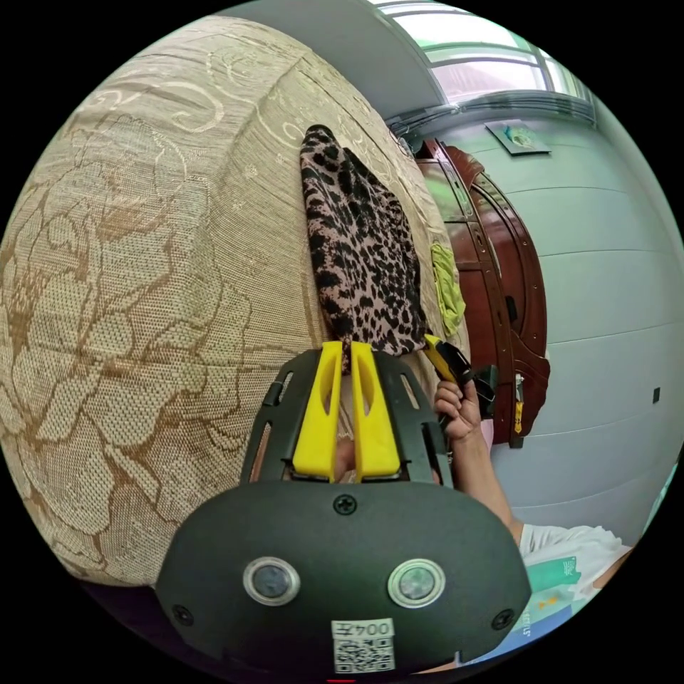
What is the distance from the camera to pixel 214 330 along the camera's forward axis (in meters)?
0.118

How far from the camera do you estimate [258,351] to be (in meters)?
0.147

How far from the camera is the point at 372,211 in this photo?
1.044ft

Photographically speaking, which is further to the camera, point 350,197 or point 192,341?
point 350,197

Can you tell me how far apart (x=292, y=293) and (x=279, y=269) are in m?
0.026

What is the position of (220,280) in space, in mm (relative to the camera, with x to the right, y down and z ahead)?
(-91, -49, 124)

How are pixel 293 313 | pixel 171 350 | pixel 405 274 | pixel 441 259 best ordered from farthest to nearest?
1. pixel 441 259
2. pixel 405 274
3. pixel 293 313
4. pixel 171 350

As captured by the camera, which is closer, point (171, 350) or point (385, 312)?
point (171, 350)

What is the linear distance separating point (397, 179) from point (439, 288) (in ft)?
1.711

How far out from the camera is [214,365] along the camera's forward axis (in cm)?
11.4

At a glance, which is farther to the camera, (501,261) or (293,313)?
(501,261)

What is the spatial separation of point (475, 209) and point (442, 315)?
37.97 inches

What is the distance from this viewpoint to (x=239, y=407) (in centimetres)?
12.5

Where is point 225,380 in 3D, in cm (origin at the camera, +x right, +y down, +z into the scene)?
(-8.1, 2.1, 12.0)

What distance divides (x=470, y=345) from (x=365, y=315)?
103.4 centimetres

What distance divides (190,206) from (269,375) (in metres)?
0.145

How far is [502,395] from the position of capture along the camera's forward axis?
0.964 meters

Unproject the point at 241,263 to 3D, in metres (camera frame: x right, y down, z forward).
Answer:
(-0.085, -0.068, 0.141)

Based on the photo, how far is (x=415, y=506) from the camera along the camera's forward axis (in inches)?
1.76

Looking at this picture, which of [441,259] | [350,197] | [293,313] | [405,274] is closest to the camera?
[293,313]

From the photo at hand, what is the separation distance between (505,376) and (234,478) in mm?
1312

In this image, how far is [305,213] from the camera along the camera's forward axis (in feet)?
0.701

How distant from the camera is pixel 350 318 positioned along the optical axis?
0.213 metres
